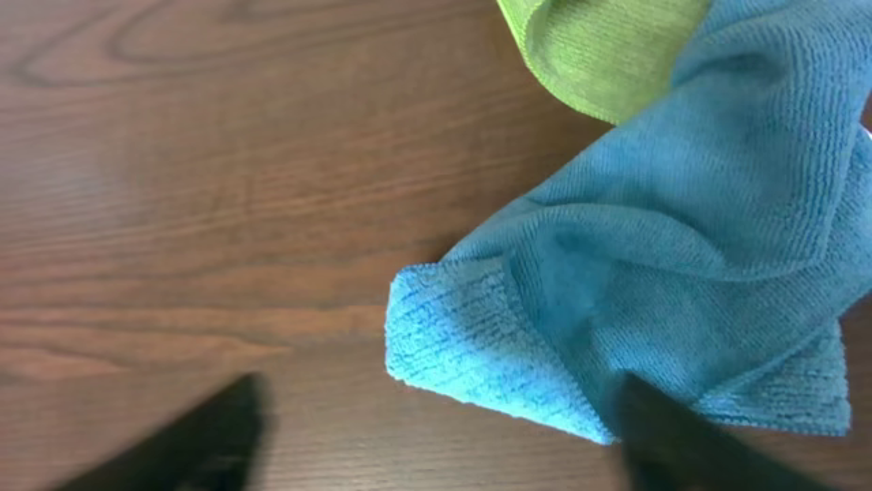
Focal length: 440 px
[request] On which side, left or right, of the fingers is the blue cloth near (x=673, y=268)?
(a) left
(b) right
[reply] b
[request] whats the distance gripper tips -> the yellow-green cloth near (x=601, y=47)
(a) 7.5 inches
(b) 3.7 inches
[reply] a
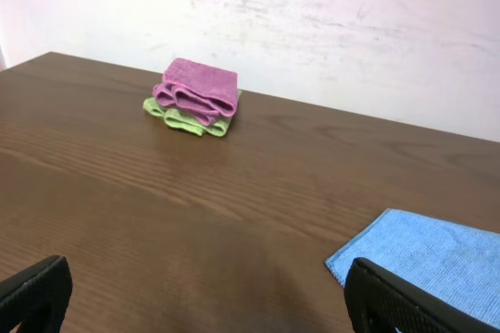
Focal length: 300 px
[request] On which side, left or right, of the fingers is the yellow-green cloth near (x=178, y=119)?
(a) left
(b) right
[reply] a
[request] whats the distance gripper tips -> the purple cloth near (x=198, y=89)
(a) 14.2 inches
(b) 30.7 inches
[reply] a
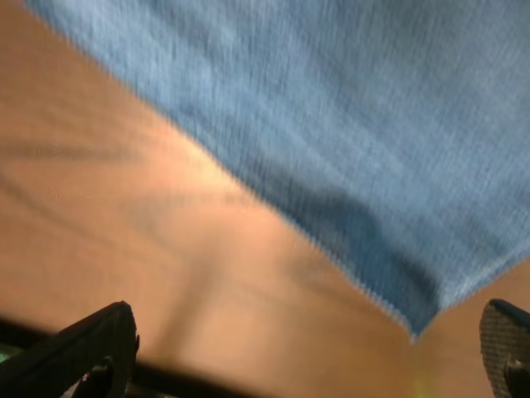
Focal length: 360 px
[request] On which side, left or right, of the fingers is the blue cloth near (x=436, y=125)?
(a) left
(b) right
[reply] b
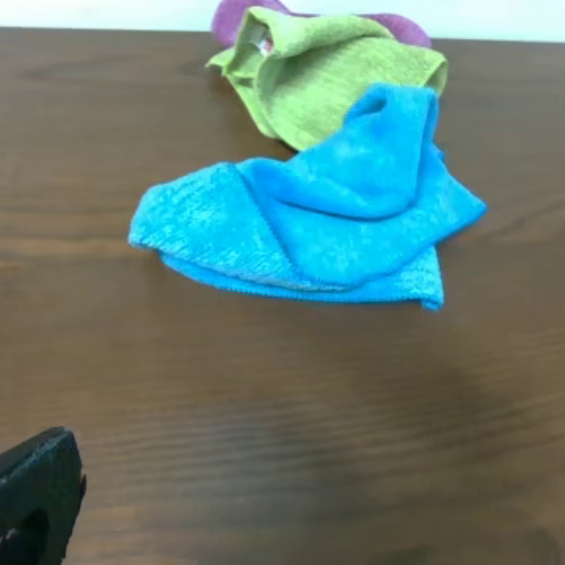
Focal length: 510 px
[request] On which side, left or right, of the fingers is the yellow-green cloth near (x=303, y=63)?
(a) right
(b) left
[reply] b
